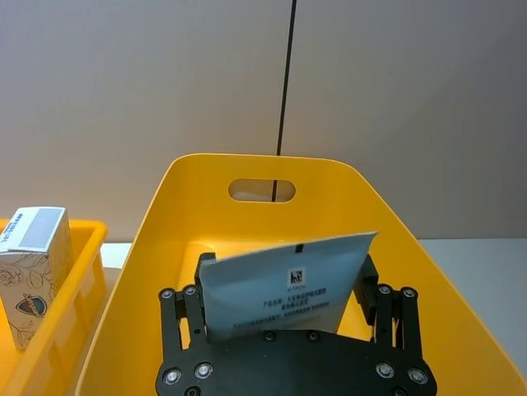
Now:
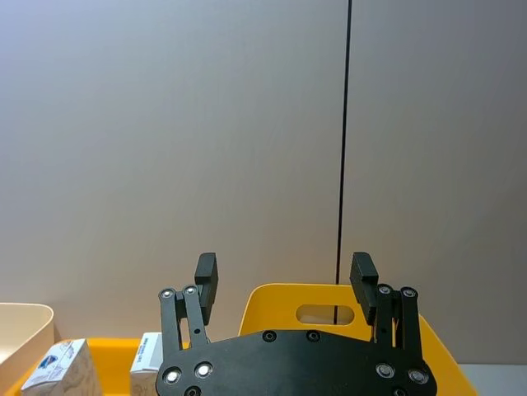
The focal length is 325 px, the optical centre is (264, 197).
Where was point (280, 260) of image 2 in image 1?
[210, 123]
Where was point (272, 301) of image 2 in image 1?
[201, 174]
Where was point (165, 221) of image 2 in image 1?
[41, 59]
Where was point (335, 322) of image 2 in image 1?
[273, 200]
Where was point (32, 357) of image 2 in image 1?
out of view
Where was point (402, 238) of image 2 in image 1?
[359, 101]
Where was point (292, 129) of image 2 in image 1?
out of view
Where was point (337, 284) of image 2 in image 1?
[278, 155]
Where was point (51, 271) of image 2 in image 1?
out of view
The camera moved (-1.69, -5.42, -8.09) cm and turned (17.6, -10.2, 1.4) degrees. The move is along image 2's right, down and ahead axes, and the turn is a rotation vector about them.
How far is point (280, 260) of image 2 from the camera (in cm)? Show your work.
In image 1: (210, 123)
Lens distortion: small
With the camera's turn undone = (210, 123) rotated by (-17.6, 10.2, -1.4) degrees = (269, 225)
Disparity in y = 225 - 260 = -35 px
Pixels from centre = 225 - 197 = 28 px
Depth = (focal length * move down - pixels from centre * move ahead) / disparity = (325 * (-5.42) - 28 * (-8.09)) / (-35) = (-1761.5 - (-226.52)) / (-35) = -1534.98 / (-35) = 43.9 cm
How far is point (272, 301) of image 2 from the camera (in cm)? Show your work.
In image 1: (201, 174)
Lens distortion: small
With the camera's turn undone = (201, 174) rotated by (-17.6, 10.2, -1.4) degrees = (260, 276)
Disparity in y = 276 - 301 = -25 px
Pixels from centre = 276 - 197 = 79 px
Depth = (focal length * move down - pixels from centre * move ahead) / disparity = (325 * (-5.42) - 79 * (-8.09)) / (-25) = (-1761.5 - (-639.11)) / (-25) = -1122.39 / (-25) = 44.9 cm
